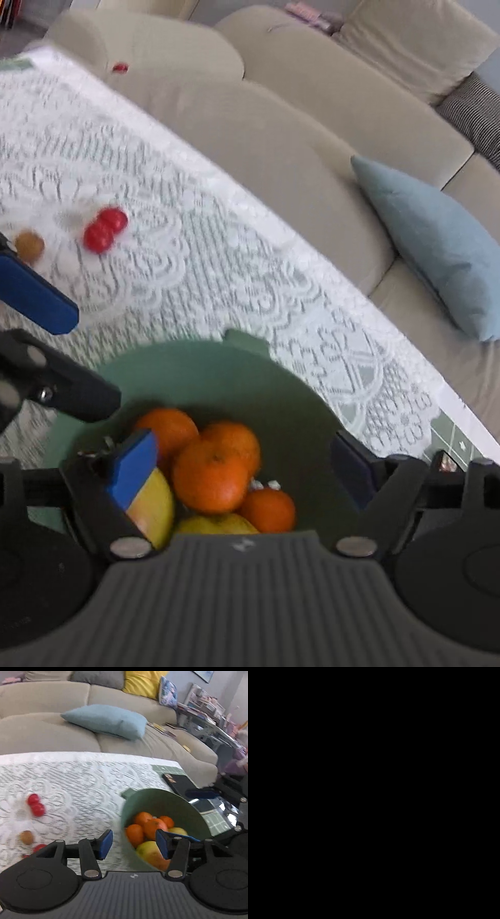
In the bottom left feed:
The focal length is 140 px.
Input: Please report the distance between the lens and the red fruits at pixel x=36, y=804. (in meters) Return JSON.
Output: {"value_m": 0.252}
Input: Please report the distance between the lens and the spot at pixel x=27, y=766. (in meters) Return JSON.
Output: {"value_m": 0.358}
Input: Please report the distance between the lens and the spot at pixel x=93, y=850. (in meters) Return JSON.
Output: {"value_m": 0.097}
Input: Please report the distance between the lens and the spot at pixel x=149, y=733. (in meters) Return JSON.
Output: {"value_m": 0.889}
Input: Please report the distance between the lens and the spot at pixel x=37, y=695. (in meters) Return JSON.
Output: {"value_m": 0.743}
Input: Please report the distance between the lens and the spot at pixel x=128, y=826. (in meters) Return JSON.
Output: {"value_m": 0.269}
